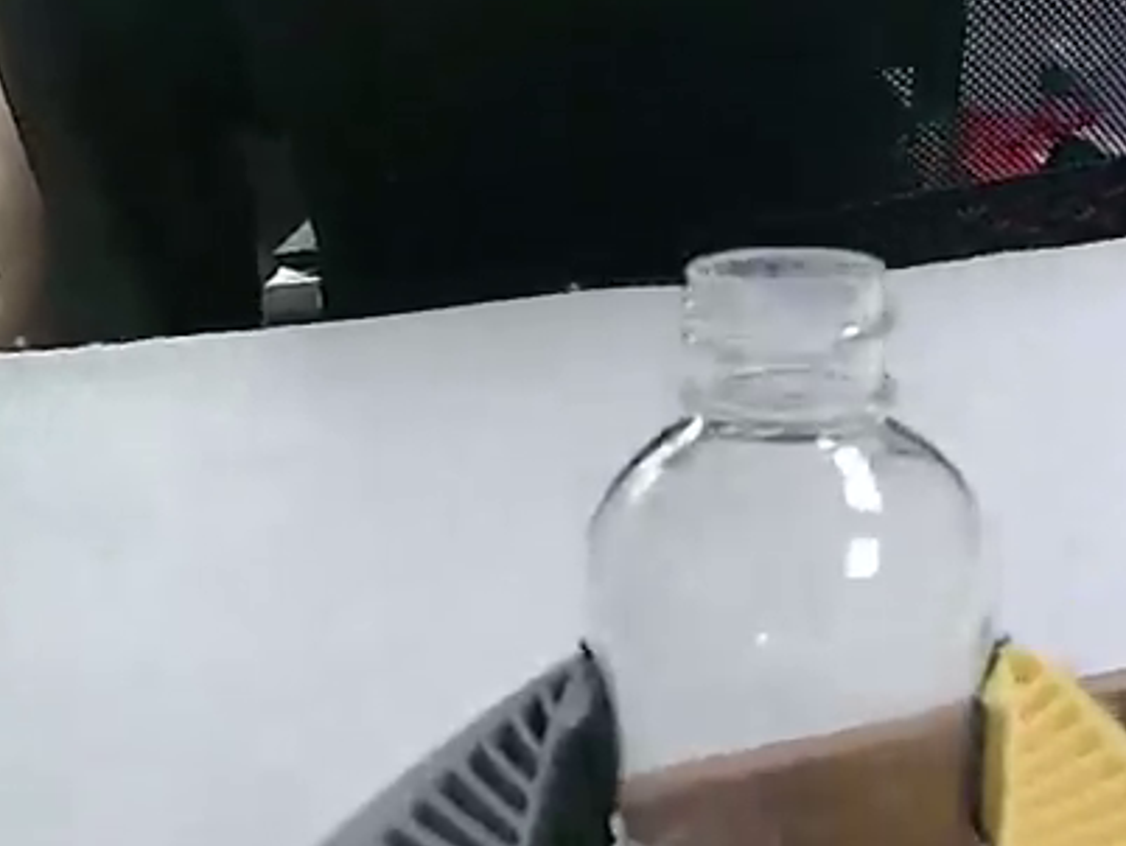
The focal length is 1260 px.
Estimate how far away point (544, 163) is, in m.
0.551
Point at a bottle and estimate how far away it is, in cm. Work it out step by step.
Pixel: (785, 550)
Edge pixels: (612, 673), (978, 673)
Span in the image = 978 - 612 = 366 px
Actual span ≈ 3.4 cm
Distance from the camera = focal length × actual span / span in the image = 1260 × 3.4 / 366 = 11.7 cm
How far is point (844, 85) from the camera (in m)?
0.554
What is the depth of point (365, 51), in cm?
50.6
